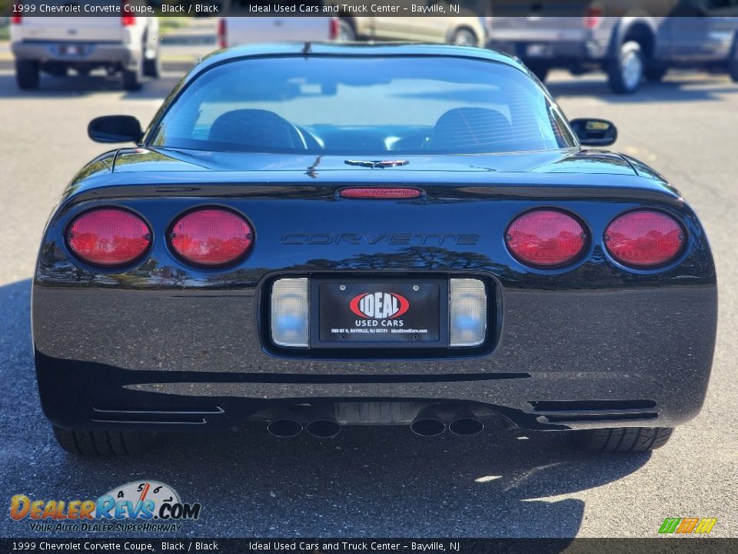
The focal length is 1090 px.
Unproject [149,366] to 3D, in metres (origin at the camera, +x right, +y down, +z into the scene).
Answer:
(-0.63, 0.26, 3.13)

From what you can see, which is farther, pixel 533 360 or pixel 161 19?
pixel 161 19

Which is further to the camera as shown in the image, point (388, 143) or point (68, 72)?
point (68, 72)

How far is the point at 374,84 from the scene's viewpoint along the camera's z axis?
4352 millimetres

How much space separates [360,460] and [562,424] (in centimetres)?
81

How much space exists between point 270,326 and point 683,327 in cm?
121

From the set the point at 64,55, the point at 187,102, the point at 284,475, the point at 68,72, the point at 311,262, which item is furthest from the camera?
the point at 68,72

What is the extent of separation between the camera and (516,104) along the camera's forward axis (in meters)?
4.24

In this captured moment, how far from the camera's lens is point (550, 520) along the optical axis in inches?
129

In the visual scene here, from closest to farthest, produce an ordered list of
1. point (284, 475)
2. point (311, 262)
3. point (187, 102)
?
point (311, 262) → point (284, 475) → point (187, 102)

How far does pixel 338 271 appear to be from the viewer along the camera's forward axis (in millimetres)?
3045

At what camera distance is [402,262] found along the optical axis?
120 inches

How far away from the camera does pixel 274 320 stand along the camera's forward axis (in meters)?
3.08

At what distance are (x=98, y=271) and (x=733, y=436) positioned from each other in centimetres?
241

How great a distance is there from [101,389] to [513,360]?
3.92 ft

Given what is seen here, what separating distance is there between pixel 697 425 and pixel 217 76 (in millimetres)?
2328

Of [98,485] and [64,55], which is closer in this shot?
[98,485]

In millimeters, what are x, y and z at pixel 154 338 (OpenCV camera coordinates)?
(-610, 176, 3096)

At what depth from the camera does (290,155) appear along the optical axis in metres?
3.62

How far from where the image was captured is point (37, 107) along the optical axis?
14.8 meters

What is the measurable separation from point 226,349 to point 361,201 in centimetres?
57

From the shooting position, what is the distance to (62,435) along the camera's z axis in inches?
140

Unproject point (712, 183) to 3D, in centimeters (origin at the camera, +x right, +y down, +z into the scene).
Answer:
(312, -85, 987)
